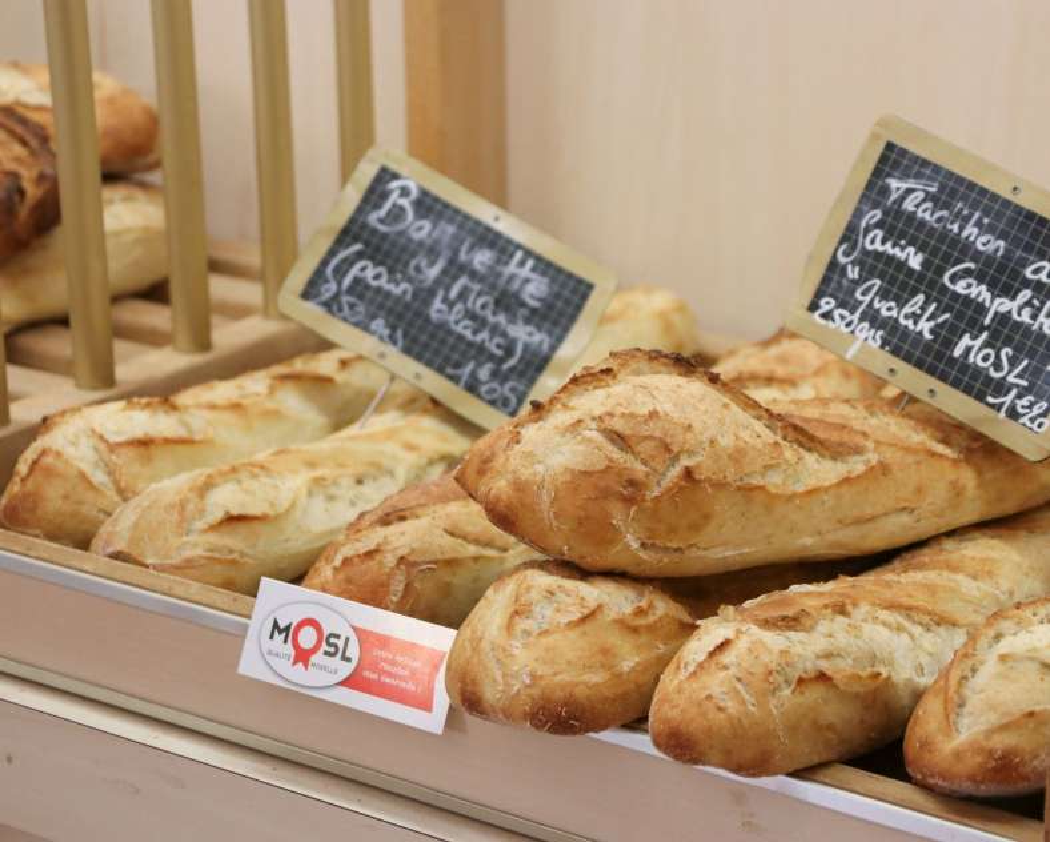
Euclidean distance the red and white sticker located at (x=349, y=653) to the chalkboard sign located at (x=445, y=291)	282 mm.
the red and white sticker distance to camera	949 mm.
distance the spot at (x=135, y=43) to the wooden sign frame located at (x=479, y=213)	411 mm.
